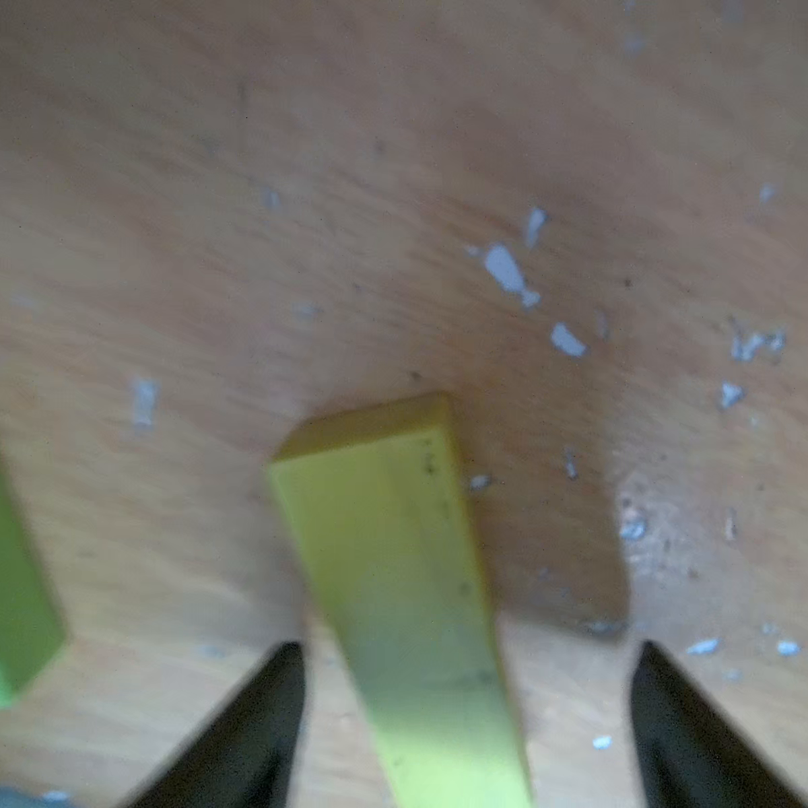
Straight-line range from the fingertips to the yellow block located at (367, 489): 0.05 meters.
